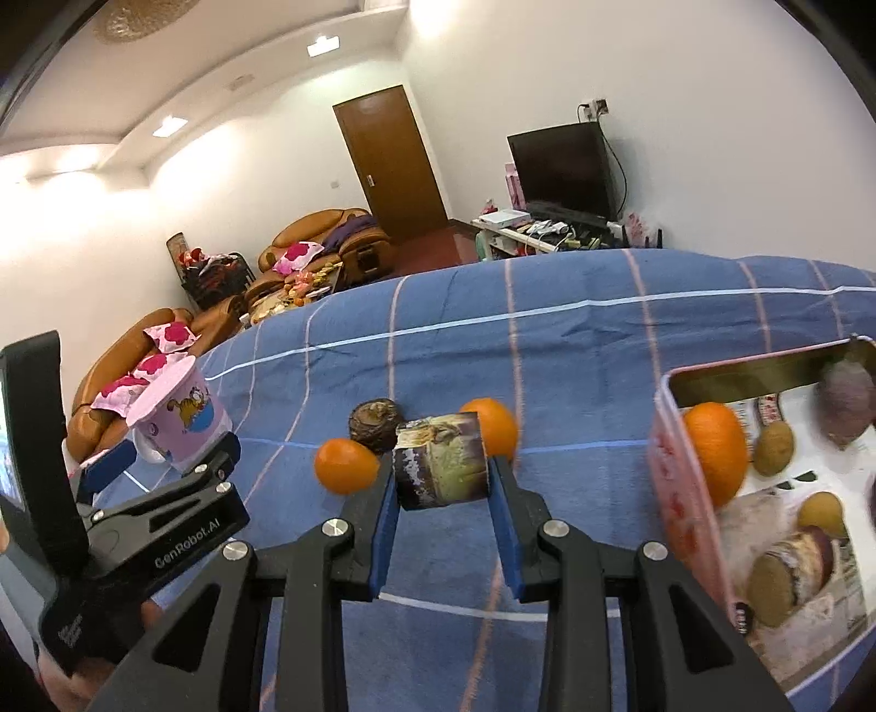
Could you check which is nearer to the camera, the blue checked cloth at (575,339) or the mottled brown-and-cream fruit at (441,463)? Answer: the mottled brown-and-cream fruit
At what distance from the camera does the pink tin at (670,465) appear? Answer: approx. 4.5 inches
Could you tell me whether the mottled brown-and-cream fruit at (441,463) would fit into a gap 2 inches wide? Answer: yes
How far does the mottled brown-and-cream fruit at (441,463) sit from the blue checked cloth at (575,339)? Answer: approx. 5.2 inches
